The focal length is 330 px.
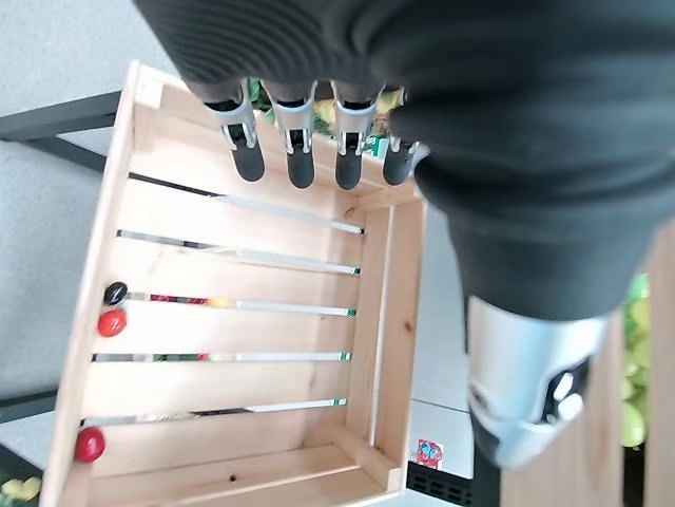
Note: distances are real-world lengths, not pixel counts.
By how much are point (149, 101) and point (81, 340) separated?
20.6cm

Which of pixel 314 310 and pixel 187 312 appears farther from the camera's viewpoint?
pixel 314 310

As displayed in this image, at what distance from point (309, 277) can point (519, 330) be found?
420 mm

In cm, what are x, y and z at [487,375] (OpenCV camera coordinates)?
(3.1, 2.3, 7.2)

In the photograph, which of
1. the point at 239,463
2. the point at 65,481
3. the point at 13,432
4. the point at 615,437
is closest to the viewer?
the point at 615,437

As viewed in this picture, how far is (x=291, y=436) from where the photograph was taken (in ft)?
1.49

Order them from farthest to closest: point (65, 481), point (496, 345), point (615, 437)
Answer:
point (65, 481) > point (615, 437) > point (496, 345)

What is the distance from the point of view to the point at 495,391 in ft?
0.23

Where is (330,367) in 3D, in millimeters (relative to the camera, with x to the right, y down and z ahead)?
(-21, 141, 488)

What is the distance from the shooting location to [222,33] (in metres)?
0.07

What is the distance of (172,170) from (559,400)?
0.43 m

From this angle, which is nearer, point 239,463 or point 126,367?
point 126,367

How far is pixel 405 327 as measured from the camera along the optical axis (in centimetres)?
42.7

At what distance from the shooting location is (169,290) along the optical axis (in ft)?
1.26

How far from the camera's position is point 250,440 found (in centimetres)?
42.7

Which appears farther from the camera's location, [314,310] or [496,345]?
[314,310]

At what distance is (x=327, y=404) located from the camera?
484mm

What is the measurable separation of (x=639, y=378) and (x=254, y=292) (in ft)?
1.25

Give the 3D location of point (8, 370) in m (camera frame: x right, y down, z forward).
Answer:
(-0.631, 0.185, 0.617)

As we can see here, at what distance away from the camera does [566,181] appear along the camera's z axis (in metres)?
0.05

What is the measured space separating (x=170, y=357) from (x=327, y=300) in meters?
0.21

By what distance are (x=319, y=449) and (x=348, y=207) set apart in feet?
1.16

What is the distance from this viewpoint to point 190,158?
39.5 centimetres
